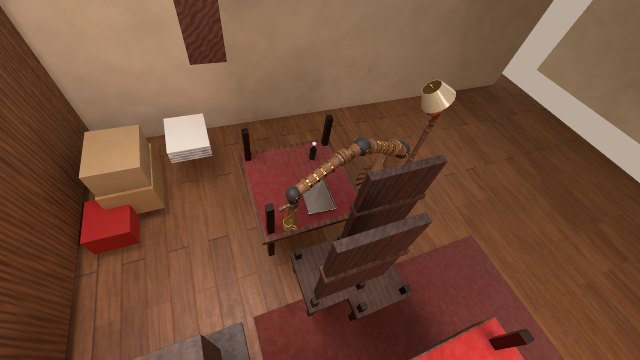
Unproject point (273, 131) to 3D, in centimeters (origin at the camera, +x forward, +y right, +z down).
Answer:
(363.9, -61.2, -63.8)

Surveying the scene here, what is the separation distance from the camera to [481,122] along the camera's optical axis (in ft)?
14.270

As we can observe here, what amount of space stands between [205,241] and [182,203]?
1.694 feet

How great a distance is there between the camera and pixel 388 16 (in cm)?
323.3

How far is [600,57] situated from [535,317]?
193.05 inches

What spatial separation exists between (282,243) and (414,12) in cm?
309.2

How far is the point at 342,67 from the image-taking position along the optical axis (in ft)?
11.672

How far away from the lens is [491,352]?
1646 mm

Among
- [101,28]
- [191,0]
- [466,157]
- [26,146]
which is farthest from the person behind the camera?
[466,157]

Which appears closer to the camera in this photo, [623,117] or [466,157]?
[466,157]

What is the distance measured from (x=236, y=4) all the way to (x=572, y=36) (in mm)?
6002

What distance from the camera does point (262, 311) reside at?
7.640 feet

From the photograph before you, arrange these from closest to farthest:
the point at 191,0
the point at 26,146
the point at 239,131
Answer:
the point at 191,0
the point at 26,146
the point at 239,131

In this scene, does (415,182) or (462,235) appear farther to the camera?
(462,235)

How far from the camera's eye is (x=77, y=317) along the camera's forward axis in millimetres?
2138

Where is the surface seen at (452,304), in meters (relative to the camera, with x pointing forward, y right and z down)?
(2.549, 1.222, 1.148)

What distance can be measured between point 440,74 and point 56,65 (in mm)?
4673

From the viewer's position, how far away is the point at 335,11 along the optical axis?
295.7 cm

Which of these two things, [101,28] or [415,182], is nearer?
[415,182]

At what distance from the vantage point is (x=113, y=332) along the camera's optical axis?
2.110 m

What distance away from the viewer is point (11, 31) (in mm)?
2072

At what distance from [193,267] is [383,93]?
11.291ft

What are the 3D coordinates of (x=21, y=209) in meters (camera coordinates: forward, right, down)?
(1.755, -1.894, 0.187)
